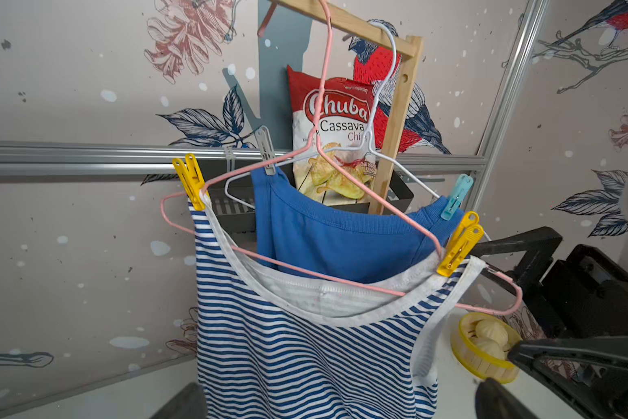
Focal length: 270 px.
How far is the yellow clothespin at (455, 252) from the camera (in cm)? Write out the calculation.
Real span ~ 5.4 cm
Endpoints: (442, 274), (478, 217)
Span in the image = sqrt((478 - 442)**2 + (274 - 217)**2) = 67 px
Depth = focal length * real span / span in the image = 270 * 5.4 / 67 = 21.8 cm
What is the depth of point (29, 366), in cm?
48.8
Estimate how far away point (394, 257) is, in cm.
37.4
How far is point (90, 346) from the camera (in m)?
0.528
